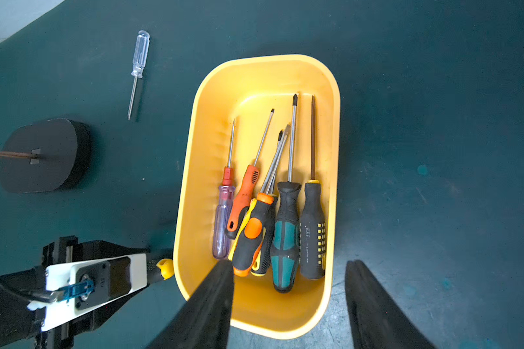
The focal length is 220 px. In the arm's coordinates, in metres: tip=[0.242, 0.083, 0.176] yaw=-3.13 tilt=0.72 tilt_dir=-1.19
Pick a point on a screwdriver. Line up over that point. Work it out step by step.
Screwdriver: at (311, 220)
Where the gripper would land: (326, 230)
Error right in the image ≈ -0.015 m
Error up in the image ≈ 0.010 m
Image right, in the arm's axes = (cos(yaw), sin(yaw)) = (cos(-3.13), sin(-3.13)) = (-1.000, -0.012)
Image up, in the arm's axes = (-sin(yaw), cos(yaw)) = (0.012, -1.000)
Move = error right * image right + error up * image up = -0.015 * (-1.000, -0.012) + 0.010 * (0.012, -1.000) = (0.015, -0.010) m
Target = tip + move = (0.242, 0.083) + (0.015, -0.010) = (0.257, 0.073) m
Length of the move = sqrt(0.015^2 + (-0.010)^2) = 0.018 m
Lined up already (within 0.02 m)? 0.018 < 0.02, so yes
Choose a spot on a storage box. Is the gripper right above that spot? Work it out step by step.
Storage box: at (248, 86)
Where the gripper would land: (326, 230)
Error right in the image ≈ -0.095 m
Error up in the image ≈ 0.167 m
Image right, in the arm's axes = (cos(yaw), sin(yaw)) = (cos(-3.13), sin(-3.13)) = (-1.000, -0.012)
Image up, in the arm's axes = (-sin(yaw), cos(yaw)) = (0.012, -1.000)
Move = error right * image right + error up * image up = -0.095 * (-1.000, -0.012) + 0.167 * (0.012, -1.000) = (0.097, -0.166) m
Target = tip + move = (0.242, 0.083) + (0.097, -0.166) = (0.339, -0.083) m
Length of the move = sqrt(0.097^2 + (-0.166)^2) = 0.192 m
Lined up (within 0.02 m)? 0.192 >= 0.02, so no
